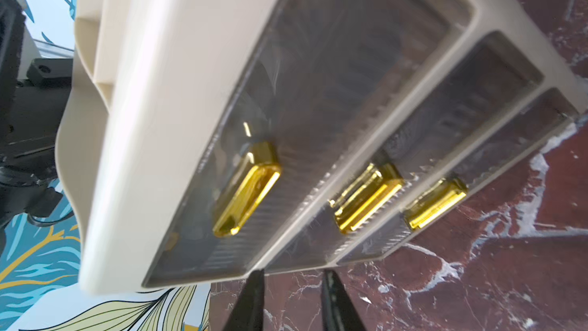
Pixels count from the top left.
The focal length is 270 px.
Starting at the gold handle seen at 258,170 and applying the offset to the drawer handle seen at 375,186 twice, on which side of the drawer handle seen at 375,186 do you land, left or right?
Answer:
right
Cutting the photo along a vertical line between the gold handle seen at 258,170 and the drawer handle seen at 375,186, which half, right or left, would the drawer handle seen at 375,186 end up in?
Answer:
right
